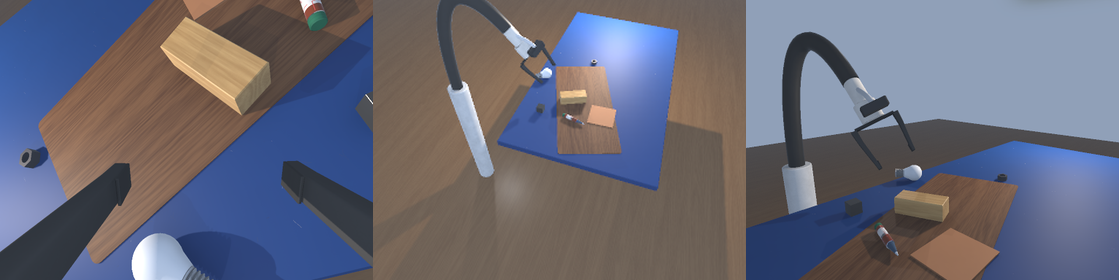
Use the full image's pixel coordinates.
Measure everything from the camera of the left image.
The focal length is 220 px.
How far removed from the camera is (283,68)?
0.741 feet

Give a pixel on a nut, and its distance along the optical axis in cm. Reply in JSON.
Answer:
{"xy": [32, 158], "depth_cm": 32.7}

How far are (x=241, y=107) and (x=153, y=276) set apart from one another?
0.17 meters

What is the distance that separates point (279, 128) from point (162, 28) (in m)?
0.21

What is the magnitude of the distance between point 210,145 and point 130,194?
0.354 feet

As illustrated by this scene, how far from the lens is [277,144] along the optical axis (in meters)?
0.21

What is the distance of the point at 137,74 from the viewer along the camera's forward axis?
0.30 meters

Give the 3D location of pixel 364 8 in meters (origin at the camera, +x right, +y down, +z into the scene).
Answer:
(0.169, -0.125, 0.211)

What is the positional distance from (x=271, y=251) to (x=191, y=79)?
0.20 metres

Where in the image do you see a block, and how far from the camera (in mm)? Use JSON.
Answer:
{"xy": [218, 64], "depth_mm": 212}

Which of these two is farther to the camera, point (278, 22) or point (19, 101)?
point (19, 101)

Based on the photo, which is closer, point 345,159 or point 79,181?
point 345,159

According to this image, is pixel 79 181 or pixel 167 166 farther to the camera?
pixel 79 181

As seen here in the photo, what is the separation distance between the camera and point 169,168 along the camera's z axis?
24.5 cm

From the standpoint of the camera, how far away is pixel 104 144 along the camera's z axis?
29.2 centimetres

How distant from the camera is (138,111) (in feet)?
0.94

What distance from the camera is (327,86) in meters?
0.21

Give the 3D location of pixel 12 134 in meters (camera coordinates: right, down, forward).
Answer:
(-0.302, -0.010, 0.384)

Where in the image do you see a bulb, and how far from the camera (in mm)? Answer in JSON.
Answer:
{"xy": [162, 260], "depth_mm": 180}

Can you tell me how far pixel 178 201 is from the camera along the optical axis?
0.23 meters
